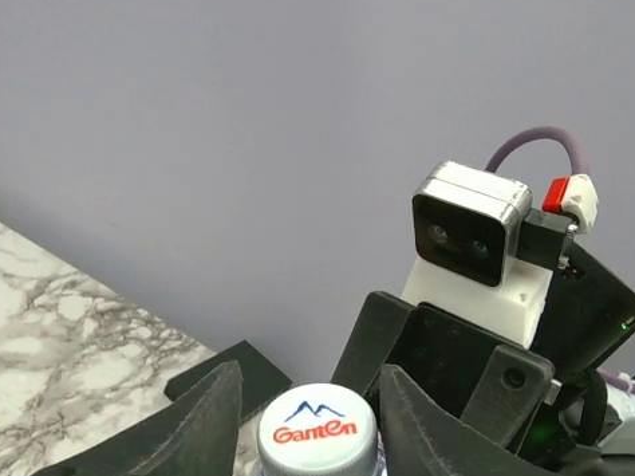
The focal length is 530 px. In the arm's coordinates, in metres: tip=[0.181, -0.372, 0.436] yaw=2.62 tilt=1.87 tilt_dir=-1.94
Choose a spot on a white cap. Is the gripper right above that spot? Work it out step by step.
White cap: pixel (319, 427)
Where the gripper would land: below the image
Gap right in the image ≈ 0.005 m
Gap up in the image ≈ -0.015 m (measured in the arm's xy plane; from this camera angle, the point appears above the landing spot)
Image right, in the arm's axes = (cos(yaw), sin(yaw)) = (cos(2.62), sin(2.62)) = (-0.867, 0.498)
Image up, in the arm's axes = (-sin(yaw), cos(yaw)) = (-0.498, -0.867)
Move = gap right × image right + gap up × image up = 0.005 × (-0.867, 0.498) + (-0.015) × (-0.498, -0.867) = (0.003, 0.015) m
Target = tip + move = (0.181, -0.372) + (0.003, 0.015) = (0.184, -0.357) m
Length of the move = √(0.003² + 0.015²) = 0.015 m
Lined up (within 0.02 m)? 0.015 < 0.02, so yes
